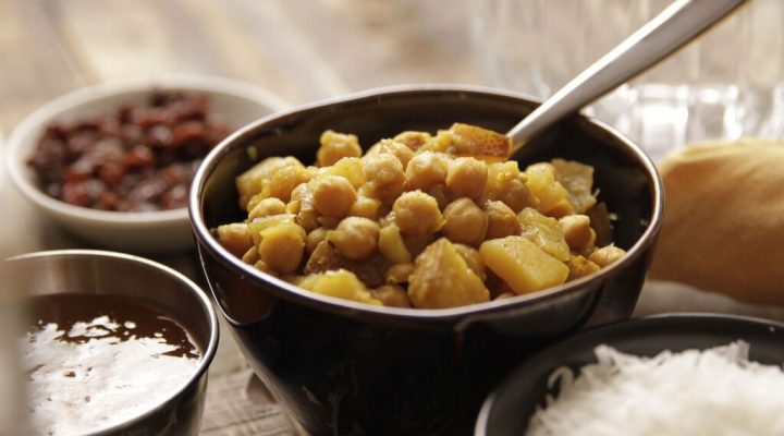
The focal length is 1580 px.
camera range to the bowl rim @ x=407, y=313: 35.9 centimeters
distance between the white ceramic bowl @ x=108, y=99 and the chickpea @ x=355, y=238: 26.4 centimeters
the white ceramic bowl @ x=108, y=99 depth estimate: 61.9 centimeters
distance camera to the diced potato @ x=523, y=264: 37.5 centimeters
